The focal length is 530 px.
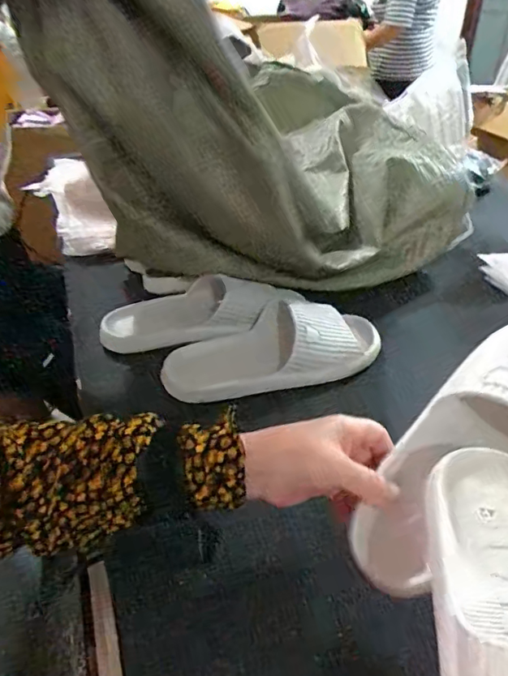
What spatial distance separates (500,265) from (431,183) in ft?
0.578

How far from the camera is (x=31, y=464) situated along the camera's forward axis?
0.390 metres

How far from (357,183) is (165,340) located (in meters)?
0.418

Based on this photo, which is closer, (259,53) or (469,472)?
(469,472)

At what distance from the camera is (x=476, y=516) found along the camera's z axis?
34.4cm

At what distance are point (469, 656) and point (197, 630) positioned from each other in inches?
8.55

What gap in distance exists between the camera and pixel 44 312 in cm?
99.5

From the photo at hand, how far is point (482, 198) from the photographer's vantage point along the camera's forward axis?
1.147m

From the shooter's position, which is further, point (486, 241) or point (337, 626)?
point (486, 241)

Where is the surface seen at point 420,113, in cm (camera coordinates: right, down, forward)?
(36.5, -49.1, 115.7)

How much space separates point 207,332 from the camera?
0.682 meters

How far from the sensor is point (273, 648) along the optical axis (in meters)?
0.392

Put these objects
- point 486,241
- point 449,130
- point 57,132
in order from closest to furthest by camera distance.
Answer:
1. point 486,241
2. point 449,130
3. point 57,132

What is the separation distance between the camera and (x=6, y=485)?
37.5cm

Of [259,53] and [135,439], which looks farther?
[259,53]

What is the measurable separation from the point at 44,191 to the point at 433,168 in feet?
2.451

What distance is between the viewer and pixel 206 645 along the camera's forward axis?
395mm

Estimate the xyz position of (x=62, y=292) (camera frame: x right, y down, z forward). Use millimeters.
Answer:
(-352, -84, 968)

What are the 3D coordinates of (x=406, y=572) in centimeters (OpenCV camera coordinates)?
(10.8, 16.7, 37.6)

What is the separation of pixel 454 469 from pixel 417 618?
4.37 inches

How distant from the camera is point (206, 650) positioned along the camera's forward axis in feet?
1.292

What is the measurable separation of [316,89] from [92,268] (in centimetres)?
56.3

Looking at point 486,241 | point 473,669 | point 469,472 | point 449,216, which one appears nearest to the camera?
point 473,669
